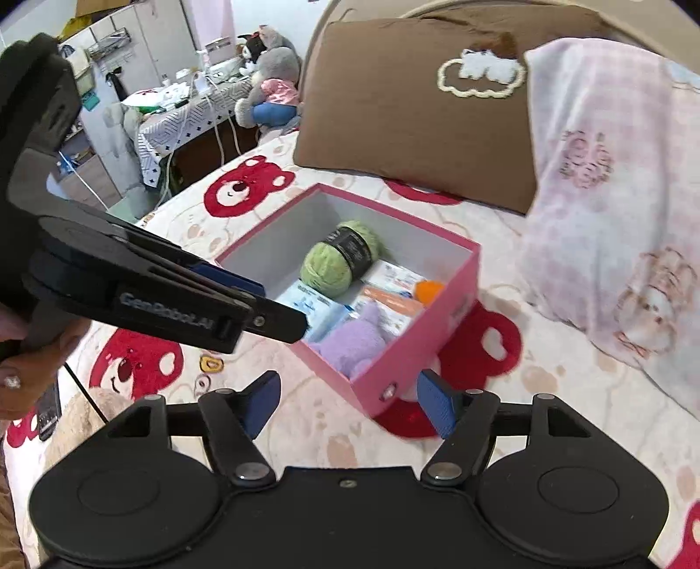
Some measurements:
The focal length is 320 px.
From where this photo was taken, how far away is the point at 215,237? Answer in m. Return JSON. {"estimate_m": 0.632}
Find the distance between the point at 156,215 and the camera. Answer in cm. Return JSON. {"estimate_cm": 75.1}
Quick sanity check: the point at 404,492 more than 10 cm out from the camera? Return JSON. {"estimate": false}
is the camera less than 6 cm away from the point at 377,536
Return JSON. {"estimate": true}
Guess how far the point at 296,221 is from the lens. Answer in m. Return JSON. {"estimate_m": 0.496}
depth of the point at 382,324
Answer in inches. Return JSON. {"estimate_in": 15.3}
